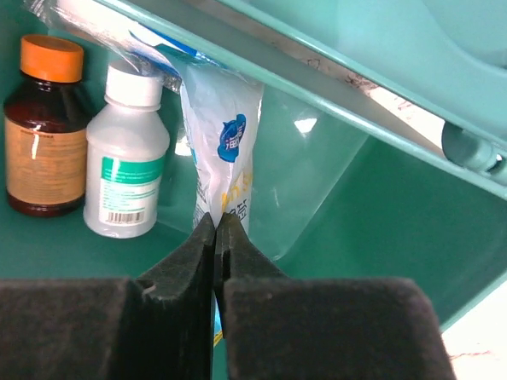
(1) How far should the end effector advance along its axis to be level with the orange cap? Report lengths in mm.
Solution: 74 mm
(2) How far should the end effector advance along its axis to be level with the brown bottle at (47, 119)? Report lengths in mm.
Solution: 58 mm
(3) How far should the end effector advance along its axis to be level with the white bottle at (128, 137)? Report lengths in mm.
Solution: 49 mm
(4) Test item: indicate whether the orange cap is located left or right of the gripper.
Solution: left
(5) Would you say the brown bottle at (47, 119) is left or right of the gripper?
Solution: left
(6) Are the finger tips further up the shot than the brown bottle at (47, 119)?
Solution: no
